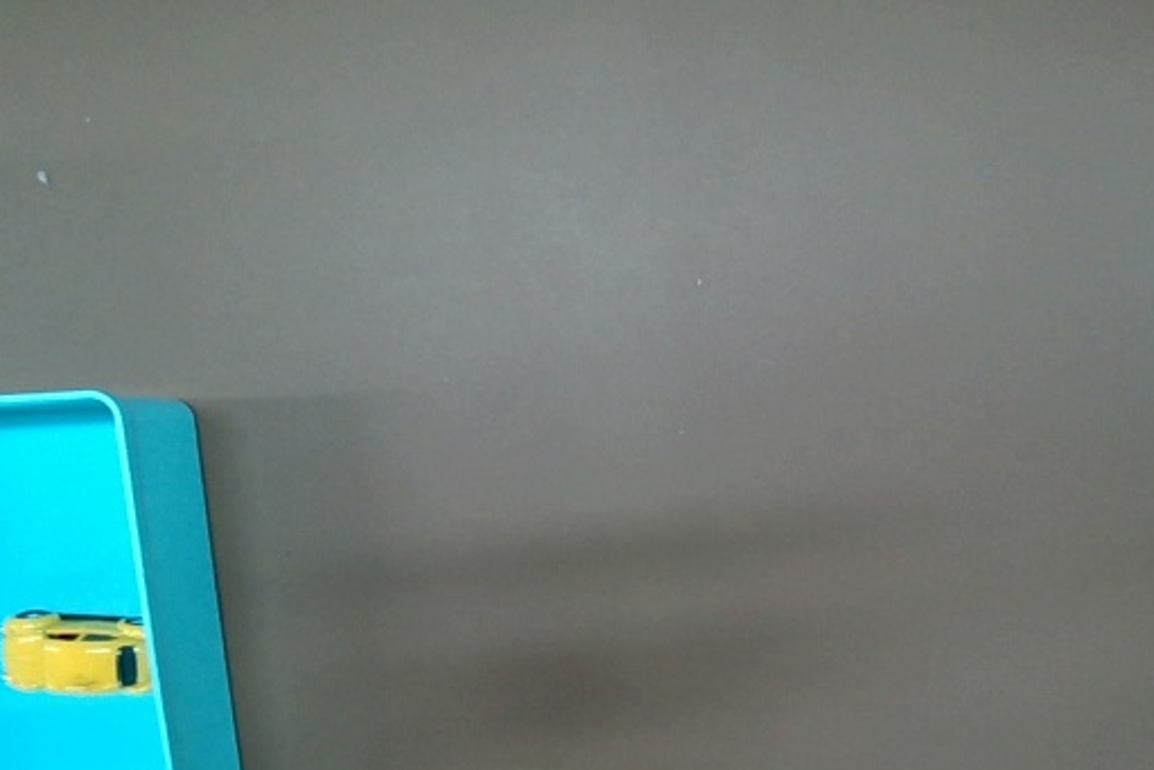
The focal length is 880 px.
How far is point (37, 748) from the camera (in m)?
0.584
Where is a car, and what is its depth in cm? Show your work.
Position in the image: (77, 653)
Endpoints: (76, 615), (76, 694)
Apparent size = 694 - 615 = 79 px
Real size ≈ 5.0 cm
Distance from the camera = focal length * real size / apparent size = 880 * 5.0 / 79 = 55.7 cm
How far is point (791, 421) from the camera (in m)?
0.554
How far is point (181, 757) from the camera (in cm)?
49.2
